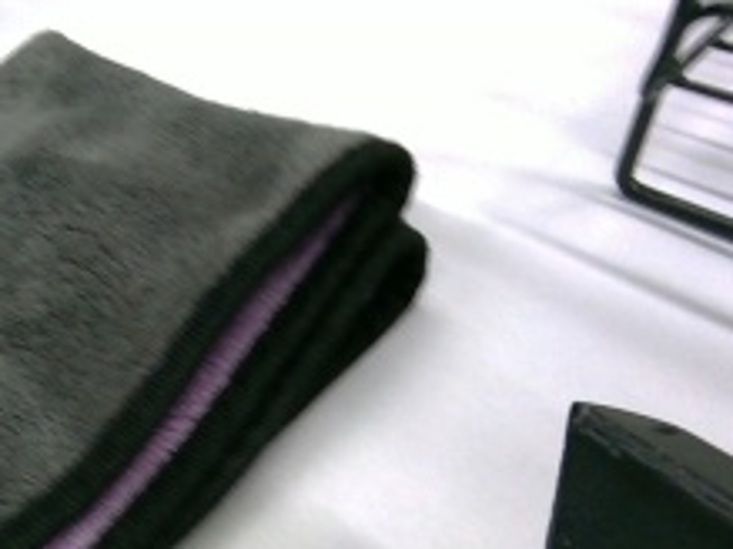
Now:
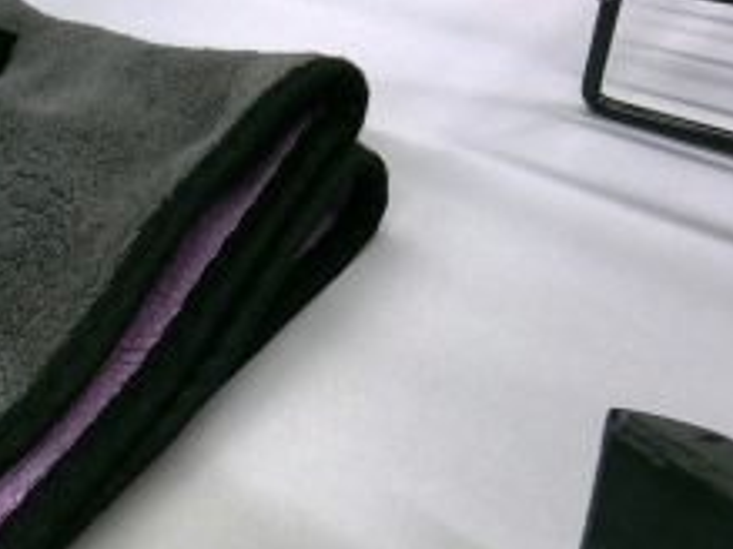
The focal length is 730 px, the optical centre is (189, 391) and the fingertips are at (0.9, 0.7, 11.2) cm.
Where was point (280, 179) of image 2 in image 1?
[329, 256]
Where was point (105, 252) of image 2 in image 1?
[157, 321]
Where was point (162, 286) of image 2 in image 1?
[211, 356]
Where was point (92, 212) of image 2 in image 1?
[140, 274]
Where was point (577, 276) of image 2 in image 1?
[606, 363]
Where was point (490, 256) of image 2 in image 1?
[522, 336]
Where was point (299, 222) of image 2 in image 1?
[345, 300]
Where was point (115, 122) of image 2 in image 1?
[160, 178]
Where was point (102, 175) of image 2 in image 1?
[149, 235]
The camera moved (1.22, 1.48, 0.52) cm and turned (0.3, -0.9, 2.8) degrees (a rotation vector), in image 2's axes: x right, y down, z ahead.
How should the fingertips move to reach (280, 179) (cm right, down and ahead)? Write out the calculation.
Match in image 1: (329, 256)
Lens distortion: small
With the camera's turn undone = (329, 256) rotated by (-0.3, 0.9, -2.8) degrees = (334, 253)
Disparity in y = 253 - 179 = 74 px
Pixels from centre = 253 - 391 = -138 px
Depth = (focal length * move down - pixels from centre * move ahead) / disparity = (730 * 1.48 - (-138) * 0.52) / 74 = (1080.4 - (-71.76)) / 74 = 1152.16 / 74 = 15.6 cm
Right of the camera = (x - centre x) * depth / focal length = (280 - 189) * 15.6 / 730 = 1.9 cm
Down from the camera = (y - centre y) * depth / focal length = (179 - 391) * 15.6 / 730 = -4.5 cm
Offset = (right, down, depth) - fingertips = (1.9, -4.5, 15.6) - (0.9, 0.7, 11.2) = (1.0, -5.2, 4.4) cm
Between the fingers? no
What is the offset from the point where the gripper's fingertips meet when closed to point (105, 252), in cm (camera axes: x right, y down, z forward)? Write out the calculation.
Match in image 1: (157, 321)
Lens distortion: small
With the camera's turn undone = (157, 321) rotated by (-0.3, 0.9, -2.8) degrees = (165, 326)
Disparity in y = 326 - 252 = 74 px
Pixels from centre = 326 - 391 = -65 px
Depth = (focal length * move down - pixels from centre * move ahead) / disparity = (730 * 1.48 - (-65) * 0.52) / 74 = (1080.4 - (-33.8)) / 74 = 1114.2 / 74 = 15.1 cm
Right of the camera = (x - centre x) * depth / focal length = (105 - 189) * 15.1 / 730 = -1.7 cm
Down from the camera = (y - centre y) * depth / focal length = (252 - 391) * 15.1 / 730 = -2.9 cm
Offset = (right, down, depth) - fingertips = (-1.7, -2.9, 15.1) - (0.9, 0.7, 11.2) = (-2.6, -3.6, 3.9) cm
Between the fingers? no
